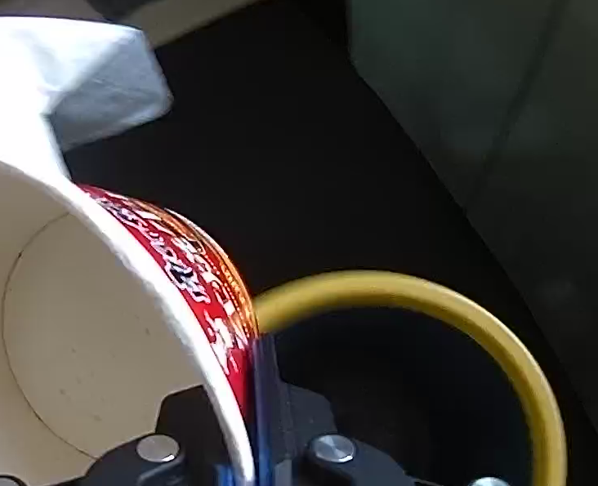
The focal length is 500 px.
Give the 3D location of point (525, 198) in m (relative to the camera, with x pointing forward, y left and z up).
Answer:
(0.715, -0.350, 0.066)

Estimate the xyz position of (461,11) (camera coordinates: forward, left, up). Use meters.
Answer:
(0.600, -0.226, 0.305)

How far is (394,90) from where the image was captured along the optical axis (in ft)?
3.124

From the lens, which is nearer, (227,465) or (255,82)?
(227,465)

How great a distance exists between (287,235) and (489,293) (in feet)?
1.343

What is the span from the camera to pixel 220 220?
1.009 metres

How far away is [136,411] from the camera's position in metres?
0.152

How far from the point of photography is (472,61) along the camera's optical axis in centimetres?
64.9

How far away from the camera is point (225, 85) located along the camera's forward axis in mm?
1125

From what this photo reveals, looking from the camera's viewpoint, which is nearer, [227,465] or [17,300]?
[227,465]

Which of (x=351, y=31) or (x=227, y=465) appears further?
(x=351, y=31)

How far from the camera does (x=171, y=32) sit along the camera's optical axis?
1.216 metres

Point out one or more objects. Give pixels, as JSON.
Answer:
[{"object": "yellow-rimmed bin", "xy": [533, 370]}]

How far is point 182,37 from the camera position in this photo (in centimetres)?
119.7

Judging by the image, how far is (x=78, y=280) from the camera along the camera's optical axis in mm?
146

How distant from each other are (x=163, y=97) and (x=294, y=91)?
0.618m

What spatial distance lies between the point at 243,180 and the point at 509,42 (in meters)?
0.626
